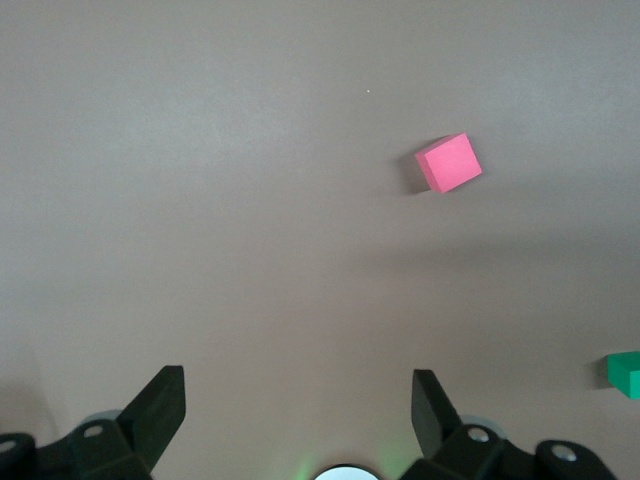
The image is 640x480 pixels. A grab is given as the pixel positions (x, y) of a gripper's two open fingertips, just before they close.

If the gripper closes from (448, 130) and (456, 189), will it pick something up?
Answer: Yes

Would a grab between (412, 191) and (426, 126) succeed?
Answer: No

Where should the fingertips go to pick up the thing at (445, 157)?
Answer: [[439, 195], [452, 130]]

